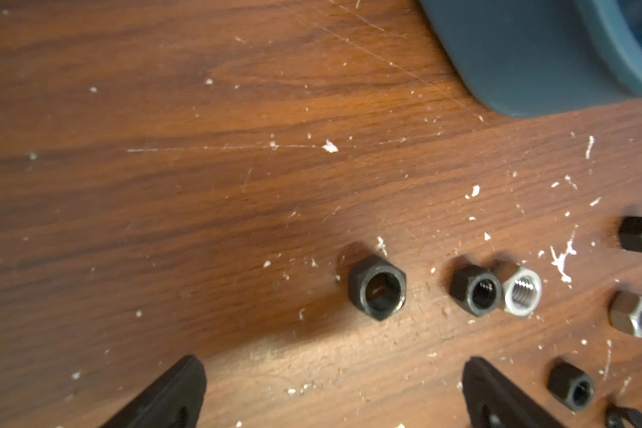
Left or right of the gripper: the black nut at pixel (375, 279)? Right
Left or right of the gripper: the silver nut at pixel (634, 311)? Right
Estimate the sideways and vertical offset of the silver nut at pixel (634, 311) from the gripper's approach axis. Right: 18.5 centimeters, down: 3.6 centimeters
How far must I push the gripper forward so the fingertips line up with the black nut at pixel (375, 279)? About 3.6 centimeters
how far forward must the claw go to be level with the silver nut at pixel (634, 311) About 5.8 centimeters
